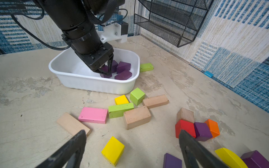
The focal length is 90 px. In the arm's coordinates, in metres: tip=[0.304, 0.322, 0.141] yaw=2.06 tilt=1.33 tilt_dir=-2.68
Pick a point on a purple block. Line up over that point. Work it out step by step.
Purple block: pixel (171, 161)
Spot straight below the gripper: (125, 167)
Gap right in the image ~ 0.085 m
Gap up in the image ~ 0.009 m
Image right, in the arm's axes = (cos(yaw), sin(yaw)) = (cos(2.06), sin(2.06)) = (-0.470, 0.883)
Image up, in the arm's axes = (-sin(yaw), cos(yaw)) = (-0.883, -0.470)
Move = gap right * image right + gap up * image up = 0.085 * (-0.470, 0.883) + 0.009 * (-0.883, -0.470) = (-0.048, 0.071) m
Goal = tip + move = (0.304, 0.322) + (-0.048, 0.071) = (0.256, 0.393) m
Length of the move = sqrt((-0.048)**2 + 0.071**2) = 0.086 m
Lined up already (within 0.02 m)? 0.086 >= 0.02, so no
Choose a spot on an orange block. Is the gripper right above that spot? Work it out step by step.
Orange block: pixel (213, 127)
Spot straight below the gripper: (125, 167)
Gap right in the image ~ 0.196 m
Gap up in the image ~ 0.068 m
Image right, in the arm's axes = (cos(yaw), sin(yaw)) = (cos(2.06), sin(2.06)) = (-0.470, 0.883)
Image up, in the arm's axes = (-sin(yaw), cos(yaw)) = (-0.883, -0.470)
Move = gap right * image right + gap up * image up = 0.196 * (-0.470, 0.883) + 0.068 * (-0.883, -0.470) = (-0.152, 0.141) m
Goal = tip + move = (0.304, 0.322) + (-0.152, 0.141) = (0.152, 0.463) m
Length of the move = sqrt((-0.152)**2 + 0.141**2) = 0.207 m
Lined up (within 0.02 m)? 0.207 >= 0.02, so no
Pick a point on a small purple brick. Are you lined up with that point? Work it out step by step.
Small purple brick: pixel (202, 131)
Spot straight below the gripper: (125, 167)
Gap right in the image ~ 0.163 m
Gap up in the image ~ 0.057 m
Image right, in the arm's axes = (cos(yaw), sin(yaw)) = (cos(2.06), sin(2.06)) = (-0.470, 0.883)
Image up, in the arm's axes = (-sin(yaw), cos(yaw)) = (-0.883, -0.470)
Move = gap right * image right + gap up * image up = 0.163 * (-0.470, 0.883) + 0.057 * (-0.883, -0.470) = (-0.127, 0.117) m
Goal = tip + move = (0.304, 0.322) + (-0.127, 0.117) = (0.177, 0.439) m
Length of the move = sqrt((-0.127)**2 + 0.117**2) = 0.173 m
Lined up (within 0.02 m)? 0.173 >= 0.02, so no
